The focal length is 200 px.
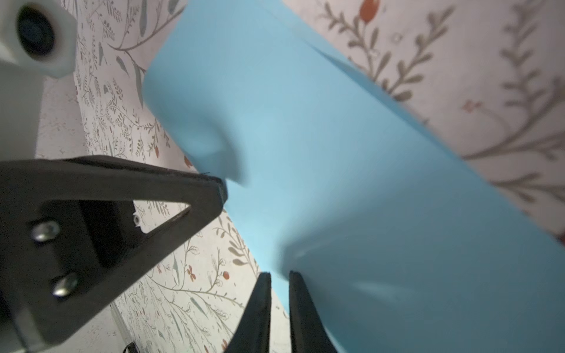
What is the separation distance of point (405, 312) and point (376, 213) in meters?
0.034

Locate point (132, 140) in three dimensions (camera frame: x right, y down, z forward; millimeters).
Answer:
(-167, -33, 221)

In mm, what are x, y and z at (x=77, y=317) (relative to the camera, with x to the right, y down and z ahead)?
(-78, 53, 76)

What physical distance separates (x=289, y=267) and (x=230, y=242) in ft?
0.158

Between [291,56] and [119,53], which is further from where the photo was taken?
[119,53]

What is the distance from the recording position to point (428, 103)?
0.056m

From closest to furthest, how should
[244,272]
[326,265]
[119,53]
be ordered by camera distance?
[326,265]
[244,272]
[119,53]

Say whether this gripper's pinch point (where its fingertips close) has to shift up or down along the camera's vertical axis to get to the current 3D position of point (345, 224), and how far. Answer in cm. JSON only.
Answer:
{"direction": "up", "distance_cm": 3.1}

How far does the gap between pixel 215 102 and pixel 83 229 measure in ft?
0.265

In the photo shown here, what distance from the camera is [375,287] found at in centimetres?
7.3

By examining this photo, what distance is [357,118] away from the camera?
68 millimetres

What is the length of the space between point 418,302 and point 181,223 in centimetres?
9.9

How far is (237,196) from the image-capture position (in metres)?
0.114

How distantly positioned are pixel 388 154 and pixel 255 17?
7.5 centimetres

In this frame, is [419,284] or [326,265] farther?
[326,265]

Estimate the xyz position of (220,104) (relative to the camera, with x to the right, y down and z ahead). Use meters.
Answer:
(-0.033, -0.034, 0.107)

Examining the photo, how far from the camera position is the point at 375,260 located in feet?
0.235

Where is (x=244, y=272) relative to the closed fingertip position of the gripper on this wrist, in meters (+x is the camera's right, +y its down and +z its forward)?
(-0.022, 0.009, 0.030)

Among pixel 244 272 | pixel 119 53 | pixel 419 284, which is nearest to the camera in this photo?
pixel 419 284

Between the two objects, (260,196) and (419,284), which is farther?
(260,196)

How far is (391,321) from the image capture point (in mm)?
72

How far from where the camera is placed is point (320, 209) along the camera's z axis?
8.2cm

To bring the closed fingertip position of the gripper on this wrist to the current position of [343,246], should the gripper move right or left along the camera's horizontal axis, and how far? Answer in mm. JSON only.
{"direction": "right", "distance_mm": 26}

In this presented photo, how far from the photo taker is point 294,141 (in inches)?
3.25

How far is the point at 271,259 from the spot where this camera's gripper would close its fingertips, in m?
0.013

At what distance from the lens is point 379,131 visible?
0.210 feet
